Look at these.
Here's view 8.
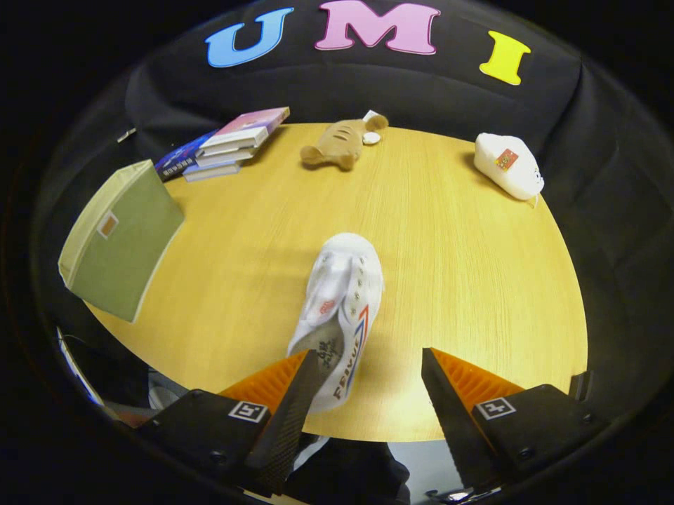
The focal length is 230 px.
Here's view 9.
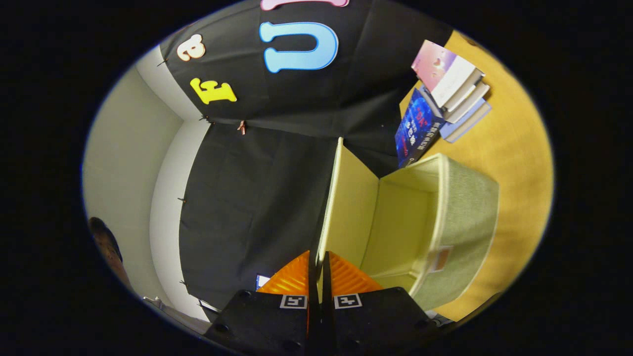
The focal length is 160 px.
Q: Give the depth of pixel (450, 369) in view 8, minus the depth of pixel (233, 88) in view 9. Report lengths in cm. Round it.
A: -58cm
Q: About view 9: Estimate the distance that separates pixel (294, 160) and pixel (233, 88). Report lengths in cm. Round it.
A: 66cm
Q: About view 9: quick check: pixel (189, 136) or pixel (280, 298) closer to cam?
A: Pixel (280, 298)
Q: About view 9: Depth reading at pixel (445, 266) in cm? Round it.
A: 13cm
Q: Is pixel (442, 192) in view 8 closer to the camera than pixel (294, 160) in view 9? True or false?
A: True
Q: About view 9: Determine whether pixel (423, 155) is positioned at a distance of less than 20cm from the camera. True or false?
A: False
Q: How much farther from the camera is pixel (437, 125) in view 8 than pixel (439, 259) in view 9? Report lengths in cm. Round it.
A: 48cm
